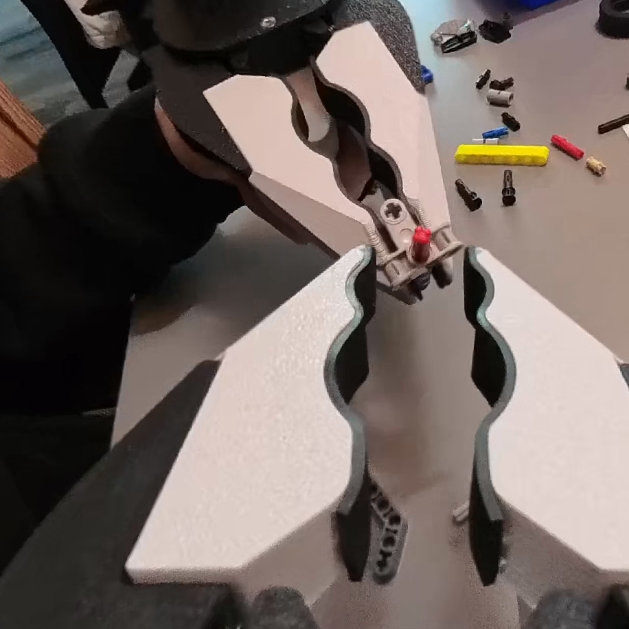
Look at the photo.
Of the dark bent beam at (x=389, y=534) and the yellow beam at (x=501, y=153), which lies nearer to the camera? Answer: dark bent beam
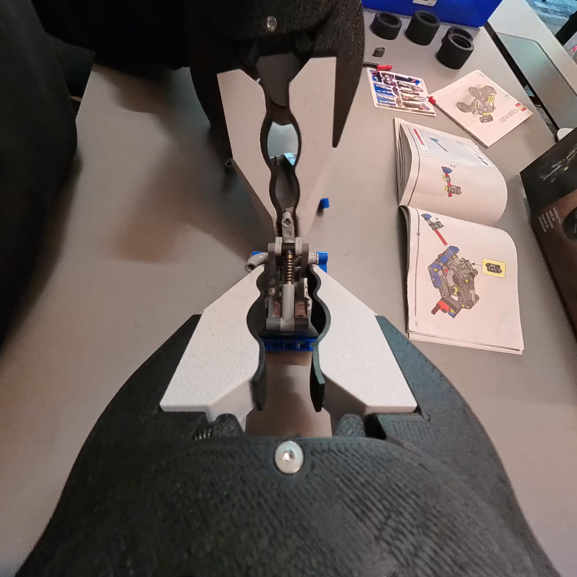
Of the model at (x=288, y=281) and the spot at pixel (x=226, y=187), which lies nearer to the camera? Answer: model at (x=288, y=281)
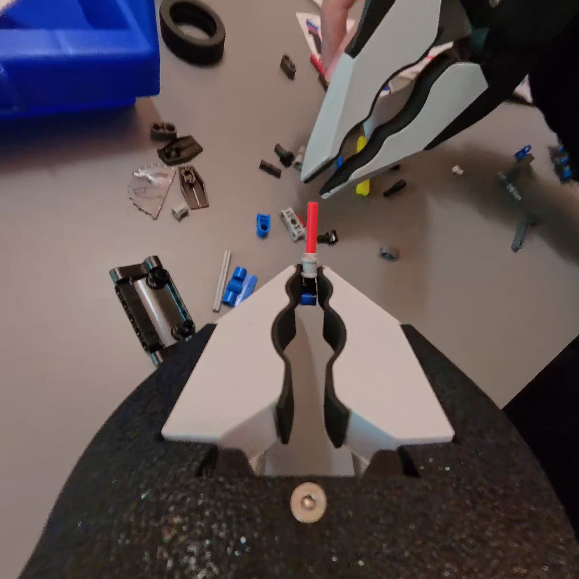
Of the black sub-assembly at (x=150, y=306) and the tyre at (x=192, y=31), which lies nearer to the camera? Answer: black sub-assembly
